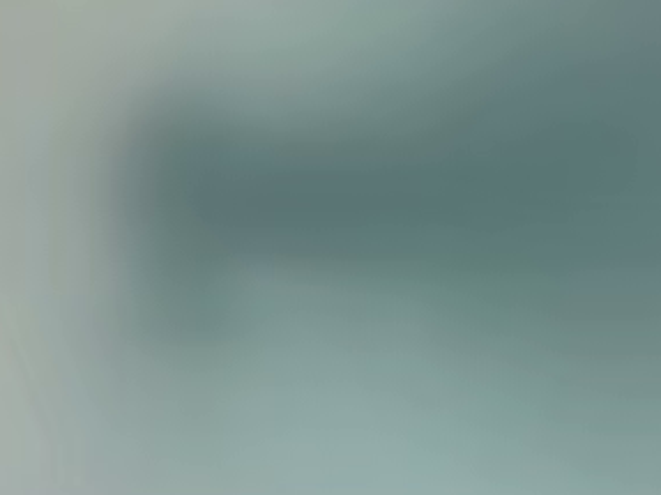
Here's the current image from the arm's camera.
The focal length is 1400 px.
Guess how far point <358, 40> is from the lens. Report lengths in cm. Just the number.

17.3

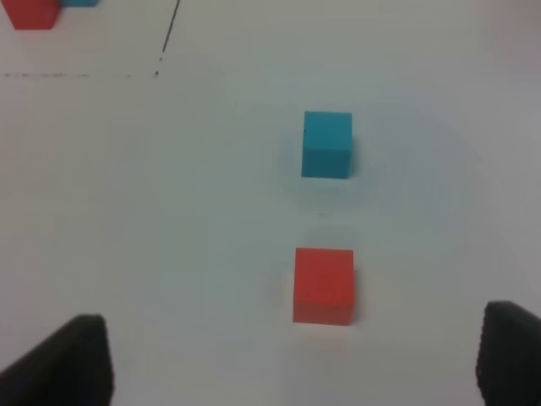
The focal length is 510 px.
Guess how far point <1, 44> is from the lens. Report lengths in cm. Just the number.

54.5

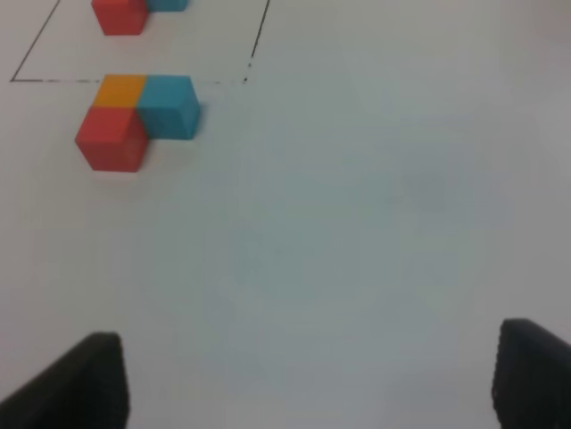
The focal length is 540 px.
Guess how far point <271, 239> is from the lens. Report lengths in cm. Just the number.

41.7

